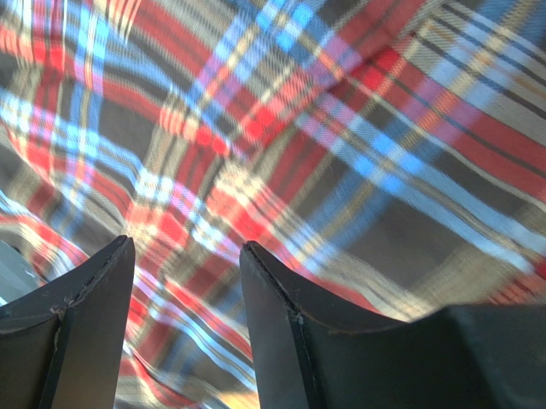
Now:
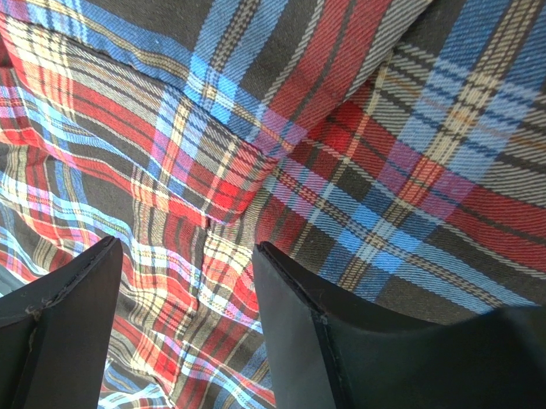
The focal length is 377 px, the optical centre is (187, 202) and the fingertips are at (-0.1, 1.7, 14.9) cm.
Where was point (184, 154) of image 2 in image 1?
[235, 79]
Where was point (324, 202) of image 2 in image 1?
[349, 132]
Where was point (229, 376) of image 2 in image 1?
[196, 318]
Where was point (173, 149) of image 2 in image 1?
[225, 73]
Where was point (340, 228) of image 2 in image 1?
[357, 155]
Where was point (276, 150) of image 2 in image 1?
[326, 78]
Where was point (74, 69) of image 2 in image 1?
out of view
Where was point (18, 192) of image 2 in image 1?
[20, 114]
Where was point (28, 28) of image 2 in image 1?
out of view
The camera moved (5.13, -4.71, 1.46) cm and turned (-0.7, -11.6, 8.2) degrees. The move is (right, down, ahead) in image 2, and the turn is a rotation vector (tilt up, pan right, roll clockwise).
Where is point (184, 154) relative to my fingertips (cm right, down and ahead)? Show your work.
Match in image 1: (235, 79)
Lens distortion: small
With the camera's turn undone = (235, 79) rotated by (0.7, 11.6, -8.2) degrees = (296, 57)
Shift in x = 296 − 184 = 112 px
Pixels from centre = 296 − 187 = 109 px
Depth = (focal length × move right − pixels from centre × move ahead) ÷ shift = (377 × 5.13 − 109 × 1.46) ÷ 112 = (1934.01 − 159.14) ÷ 112 = 1774.87 ÷ 112 = 15.8 cm
Right of the camera = (x − centre x) × depth ÷ focal length = (184 − 187) × 15.8 ÷ 377 = -0.1 cm
Down from the camera = (y − centre y) × depth ÷ focal length = (154 − 202) × 15.8 ÷ 377 = -2.0 cm
Offset = (right, down, depth) − fingertips = (-0.1, -2.0, 15.8) − (-0.1, 1.7, 14.9) = (0.0, -3.7, 0.9) cm
If I closed now, would that point be between the fingertips? no
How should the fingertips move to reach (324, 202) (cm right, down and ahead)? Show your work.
Match in image 1: (349, 132)
Lens distortion: small
With the camera's turn undone = (349, 132) rotated by (0.7, 11.6, -8.2) degrees = (436, 88)
Shift in y = 88 − 202 = -114 px
Pixels from centre = 88 − 202 = -114 px
Depth = (focal length × move down − pixels from centre × move ahead) ÷ shift = (377 × (-4.71) − (-114) × 1.46) ÷ (-114) = (-1775.67 − (-166.44)) ÷ (-114) = -1609.23 ÷ (-114) = 14.1 cm
Right of the camera = (x − centre x) × depth ÷ focal length = (324 − 187) × 14.1 ÷ 377 = 5.1 cm
Down from the camera = (y − centre y) × depth ÷ focal length = (202 − 202) × 14.1 ÷ 377 = 0.0 cm
Offset = (right, down, depth) − fingertips = (5.1, 0.0, 14.1) − (-0.1, 1.7, 14.9) = (5.2, -1.7, -0.8) cm
If I closed now, would that point be between the fingertips? no
